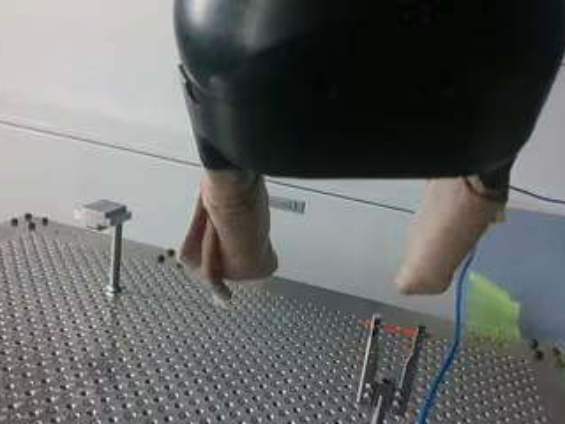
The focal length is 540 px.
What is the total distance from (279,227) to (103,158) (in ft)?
1.47

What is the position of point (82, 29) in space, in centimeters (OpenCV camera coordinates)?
(-52.9, -48.3, 147.3)

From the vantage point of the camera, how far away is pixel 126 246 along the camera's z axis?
80.7cm

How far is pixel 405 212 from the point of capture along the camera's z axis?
1136 millimetres

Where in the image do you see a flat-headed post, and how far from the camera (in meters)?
(115, 248), 0.660 meters

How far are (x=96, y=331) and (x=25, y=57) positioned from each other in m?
1.22

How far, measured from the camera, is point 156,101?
1.48 m

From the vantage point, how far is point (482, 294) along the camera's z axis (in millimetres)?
756

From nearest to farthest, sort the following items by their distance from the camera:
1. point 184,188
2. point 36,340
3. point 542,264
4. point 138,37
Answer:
point 36,340
point 542,264
point 184,188
point 138,37

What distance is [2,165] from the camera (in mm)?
1358

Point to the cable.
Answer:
[454,345]

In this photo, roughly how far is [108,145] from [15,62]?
50.6cm

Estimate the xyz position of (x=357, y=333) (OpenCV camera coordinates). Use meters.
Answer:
(0.093, 0.150, 0.657)

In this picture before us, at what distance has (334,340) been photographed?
635 mm

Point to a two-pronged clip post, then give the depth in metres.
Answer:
(369,361), 0.341 metres

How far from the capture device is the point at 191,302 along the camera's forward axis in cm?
67.4

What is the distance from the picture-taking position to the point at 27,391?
1.568ft

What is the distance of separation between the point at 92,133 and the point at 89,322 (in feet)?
2.73

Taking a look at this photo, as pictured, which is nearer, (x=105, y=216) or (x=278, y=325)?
(x=105, y=216)

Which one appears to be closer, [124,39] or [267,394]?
[267,394]
